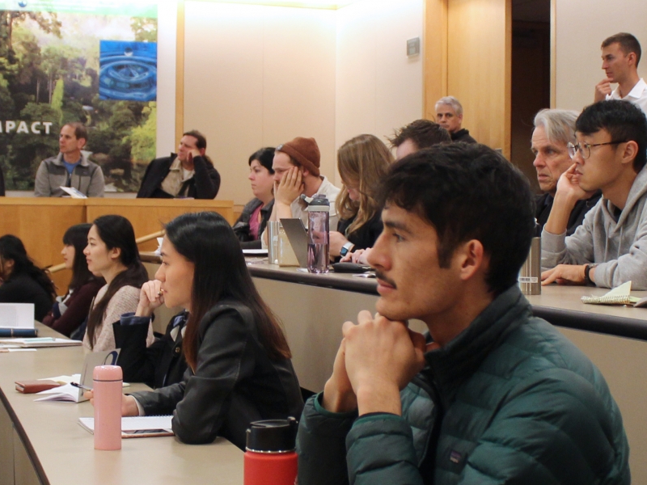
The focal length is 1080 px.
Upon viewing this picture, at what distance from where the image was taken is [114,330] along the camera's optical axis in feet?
10.8

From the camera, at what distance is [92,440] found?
241 cm

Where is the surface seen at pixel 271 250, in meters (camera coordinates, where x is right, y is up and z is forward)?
(-0.19, -0.03, 3.99)

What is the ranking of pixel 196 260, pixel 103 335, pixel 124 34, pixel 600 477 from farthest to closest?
pixel 124 34, pixel 103 335, pixel 196 260, pixel 600 477

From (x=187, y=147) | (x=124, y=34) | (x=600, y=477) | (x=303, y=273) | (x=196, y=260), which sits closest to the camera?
(x=600, y=477)

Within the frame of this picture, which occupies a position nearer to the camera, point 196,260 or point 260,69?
point 196,260

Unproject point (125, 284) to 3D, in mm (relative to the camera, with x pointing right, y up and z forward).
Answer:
(-782, -169, 4238)

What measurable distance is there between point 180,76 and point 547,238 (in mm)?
6519

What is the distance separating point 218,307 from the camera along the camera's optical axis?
259cm

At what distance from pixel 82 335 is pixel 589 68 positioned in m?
3.62

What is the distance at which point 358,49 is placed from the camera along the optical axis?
9453mm

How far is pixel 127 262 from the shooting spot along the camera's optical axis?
4.37m

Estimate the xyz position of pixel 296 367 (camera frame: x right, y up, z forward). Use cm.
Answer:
(-8, -38, 334)

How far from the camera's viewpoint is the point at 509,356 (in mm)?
1336

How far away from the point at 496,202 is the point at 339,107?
847 centimetres

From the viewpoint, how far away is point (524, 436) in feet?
4.10

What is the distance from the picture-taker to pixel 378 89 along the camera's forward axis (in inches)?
359

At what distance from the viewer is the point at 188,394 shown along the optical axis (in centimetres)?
241

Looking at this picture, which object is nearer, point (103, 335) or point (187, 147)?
point (103, 335)

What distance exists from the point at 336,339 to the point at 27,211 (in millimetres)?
4350

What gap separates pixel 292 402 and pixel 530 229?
4.37 ft

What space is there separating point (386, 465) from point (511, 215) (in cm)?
35
